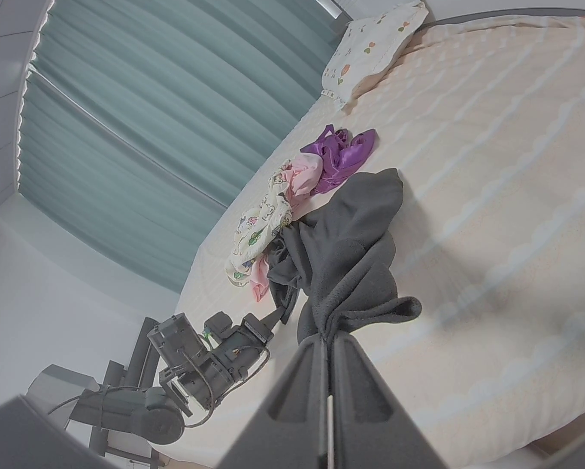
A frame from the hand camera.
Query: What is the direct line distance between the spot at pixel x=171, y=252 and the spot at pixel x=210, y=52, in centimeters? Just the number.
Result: 200.8
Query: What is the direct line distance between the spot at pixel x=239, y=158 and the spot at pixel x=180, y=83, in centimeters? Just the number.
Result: 73.8
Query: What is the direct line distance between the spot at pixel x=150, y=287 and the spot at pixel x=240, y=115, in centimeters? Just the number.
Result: 239.4
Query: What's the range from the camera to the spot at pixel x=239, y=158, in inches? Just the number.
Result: 68.4
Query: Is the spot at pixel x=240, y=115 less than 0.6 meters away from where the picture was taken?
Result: No.
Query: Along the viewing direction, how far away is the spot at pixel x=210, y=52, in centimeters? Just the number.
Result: 121.8
